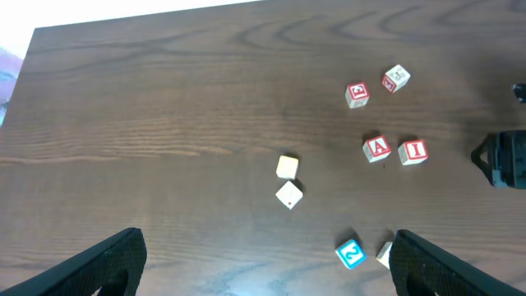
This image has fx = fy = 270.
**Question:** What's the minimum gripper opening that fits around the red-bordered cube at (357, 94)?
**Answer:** Approximately 3.7 cm.

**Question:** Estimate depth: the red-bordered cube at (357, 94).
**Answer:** Approximately 45.0 cm.

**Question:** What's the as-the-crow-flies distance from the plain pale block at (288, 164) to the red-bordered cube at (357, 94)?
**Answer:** Approximately 16.8 cm.

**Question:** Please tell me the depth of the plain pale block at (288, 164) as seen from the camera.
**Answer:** Approximately 42.7 cm.

